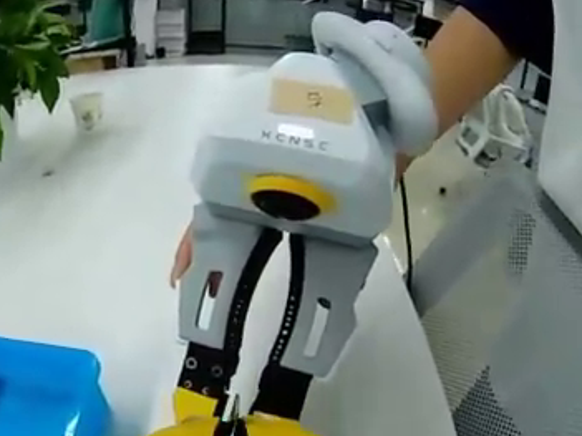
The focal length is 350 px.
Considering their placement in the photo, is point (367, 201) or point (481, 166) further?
point (481, 166)

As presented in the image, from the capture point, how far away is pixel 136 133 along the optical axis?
0.622m

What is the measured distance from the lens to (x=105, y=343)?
0.228 meters

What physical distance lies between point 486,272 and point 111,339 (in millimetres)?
322

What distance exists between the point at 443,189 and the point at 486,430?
2.520 meters

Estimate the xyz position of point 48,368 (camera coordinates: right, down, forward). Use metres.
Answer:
(-0.148, 0.092, 0.164)

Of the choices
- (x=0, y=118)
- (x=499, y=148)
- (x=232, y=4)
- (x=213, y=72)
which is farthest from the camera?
(x=232, y=4)

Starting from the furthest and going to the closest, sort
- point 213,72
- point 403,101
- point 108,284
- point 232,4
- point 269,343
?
point 232,4
point 213,72
point 108,284
point 269,343
point 403,101

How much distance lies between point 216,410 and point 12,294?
0.257 metres

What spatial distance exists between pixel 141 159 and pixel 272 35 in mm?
5957

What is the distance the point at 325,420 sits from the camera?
0.674 ft

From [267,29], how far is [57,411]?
6.372m

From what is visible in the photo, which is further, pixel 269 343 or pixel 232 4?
pixel 232 4

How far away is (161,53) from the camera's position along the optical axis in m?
5.531

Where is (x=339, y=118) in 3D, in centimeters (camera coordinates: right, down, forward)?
(1.5, -2.9, 10.0)

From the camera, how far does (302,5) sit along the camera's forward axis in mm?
5299

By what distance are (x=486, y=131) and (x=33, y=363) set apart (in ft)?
7.405

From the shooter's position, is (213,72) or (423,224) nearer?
(213,72)

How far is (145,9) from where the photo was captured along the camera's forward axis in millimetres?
4985

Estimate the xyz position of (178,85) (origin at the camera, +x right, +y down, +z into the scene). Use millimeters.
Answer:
(-345, -439, 1034)

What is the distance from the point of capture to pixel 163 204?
0.406m

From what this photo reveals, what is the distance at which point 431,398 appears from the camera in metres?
0.226

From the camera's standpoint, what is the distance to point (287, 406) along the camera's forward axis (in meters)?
0.135
